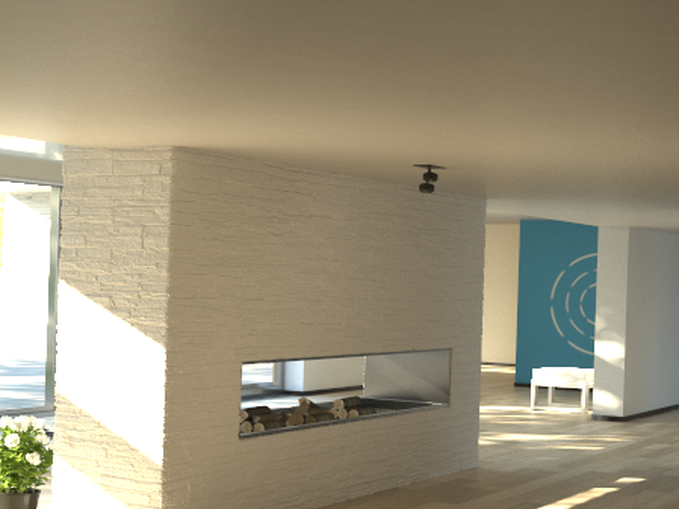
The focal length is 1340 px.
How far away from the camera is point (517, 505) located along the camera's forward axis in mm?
8053

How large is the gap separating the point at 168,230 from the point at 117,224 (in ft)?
1.05

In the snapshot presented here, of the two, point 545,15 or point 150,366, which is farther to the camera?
point 150,366

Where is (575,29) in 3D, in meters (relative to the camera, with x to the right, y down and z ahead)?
(0.57, -0.54, 3.23)

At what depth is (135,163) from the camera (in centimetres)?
663

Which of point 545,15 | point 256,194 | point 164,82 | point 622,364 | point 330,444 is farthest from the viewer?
point 622,364

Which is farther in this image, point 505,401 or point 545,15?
point 505,401

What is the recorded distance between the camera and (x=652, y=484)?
9.09 metres

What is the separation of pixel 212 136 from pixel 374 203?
2.39 meters

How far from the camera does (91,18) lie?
3330 millimetres

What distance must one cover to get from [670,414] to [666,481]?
16.9 feet

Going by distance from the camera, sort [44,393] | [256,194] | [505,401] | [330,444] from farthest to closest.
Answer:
[505,401] > [44,393] > [330,444] > [256,194]

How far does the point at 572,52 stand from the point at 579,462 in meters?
6.98

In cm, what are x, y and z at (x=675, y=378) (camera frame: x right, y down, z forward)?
(374, 138, 1482)

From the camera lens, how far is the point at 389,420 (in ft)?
27.9

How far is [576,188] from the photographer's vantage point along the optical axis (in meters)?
8.37

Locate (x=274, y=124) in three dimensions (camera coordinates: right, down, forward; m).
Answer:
(-0.26, -0.53, 5.47)

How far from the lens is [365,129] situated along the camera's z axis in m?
5.52

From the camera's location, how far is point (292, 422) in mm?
8126

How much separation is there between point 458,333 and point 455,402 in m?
0.49

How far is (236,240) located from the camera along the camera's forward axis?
7006 mm

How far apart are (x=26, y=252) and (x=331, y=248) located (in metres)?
4.48
